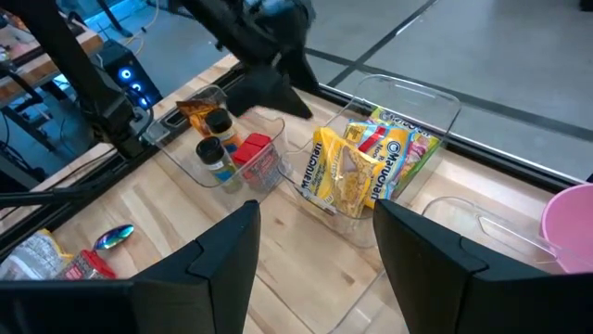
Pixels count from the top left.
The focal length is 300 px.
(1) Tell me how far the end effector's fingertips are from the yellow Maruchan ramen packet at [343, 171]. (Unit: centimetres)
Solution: 31.2
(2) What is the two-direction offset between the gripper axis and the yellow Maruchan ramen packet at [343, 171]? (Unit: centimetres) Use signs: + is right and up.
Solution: (5.5, -9.9)
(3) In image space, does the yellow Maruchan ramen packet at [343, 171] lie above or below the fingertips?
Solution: above
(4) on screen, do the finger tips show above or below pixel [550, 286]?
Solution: above
